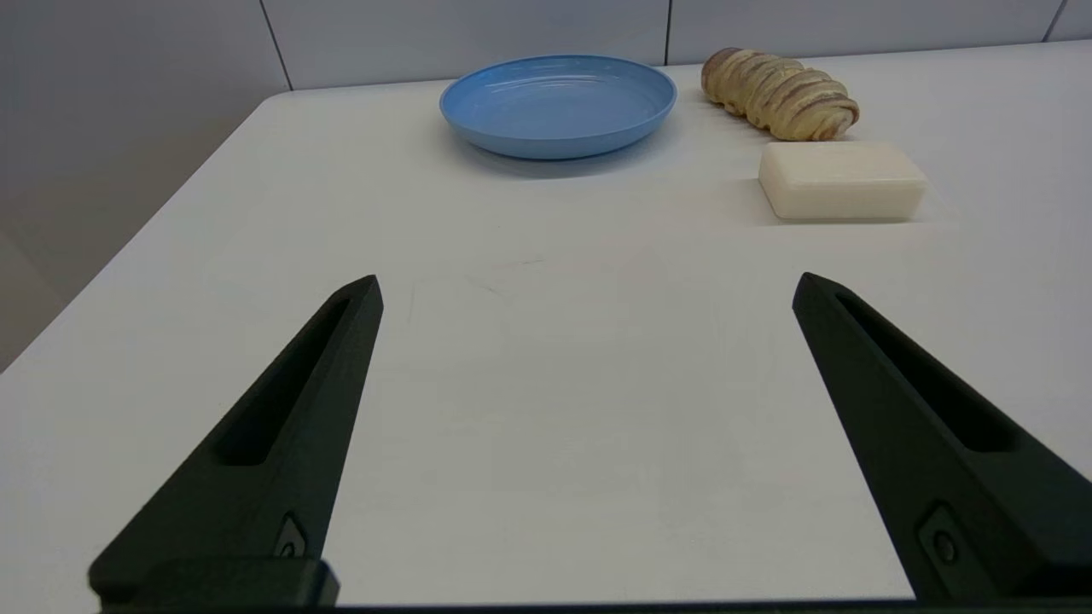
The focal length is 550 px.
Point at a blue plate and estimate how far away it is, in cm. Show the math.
Position in the image: (551, 107)
Edges: (443, 112), (674, 101)
Size in pixels = √((674 − 443)² + (112 − 101)²) = 231 px
Physical size ≈ 19.6 cm
Depth = focal length × physical size / size in pixels = 550 × 19.6 / 231 = 46.7 cm
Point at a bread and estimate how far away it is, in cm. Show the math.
Position in the image: (775, 92)
Edges: (764, 129), (794, 60)
Size in pixels = √((794 − 764)² + (129 − 60)²) = 75 px
Physical size ≈ 6.0 cm
Depth = focal length × physical size / size in pixels = 550 × 6.0 / 75 = 44.0 cm
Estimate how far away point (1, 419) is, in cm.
26.2
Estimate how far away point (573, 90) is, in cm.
53.0
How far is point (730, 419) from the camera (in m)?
0.238
